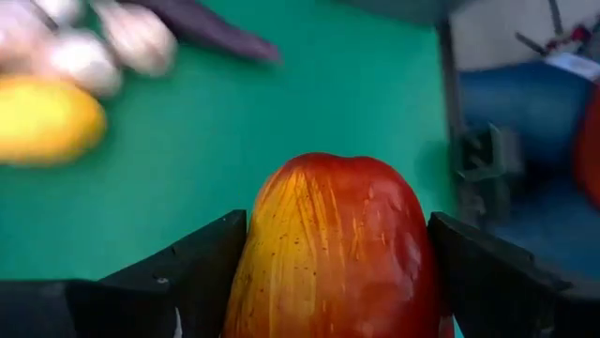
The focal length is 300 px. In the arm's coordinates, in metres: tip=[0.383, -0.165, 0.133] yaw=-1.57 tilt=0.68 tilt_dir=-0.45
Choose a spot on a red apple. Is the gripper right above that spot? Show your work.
Red apple: pixel (339, 252)
Where the gripper would land: (330, 224)
Gap right in the image ≈ -0.009 m (measured parallel to the ground, though from here the point appears right of the landing spot)
Gap up in the image ≈ -0.010 m
Image right, in the arm's axes = (cos(yaw), sin(yaw)) = (cos(-1.57), sin(-1.57)) = (0.001, -1.000)
Image up, in the arm's axes = (-sin(yaw), cos(yaw)) = (1.000, 0.001)
Move = gap right × image right + gap up × image up = -0.009 × (0.001, -1.000) + (-0.010) × (1.000, 0.001) = (-0.010, 0.009) m
Goal = tip + move = (0.383, -0.165) + (-0.010, 0.009) = (0.373, -0.156) m
Distance to move = √((-0.010)² + 0.009²) = 0.013 m
Lined up (within 0.02 m)? 0.013 < 0.02, so yes
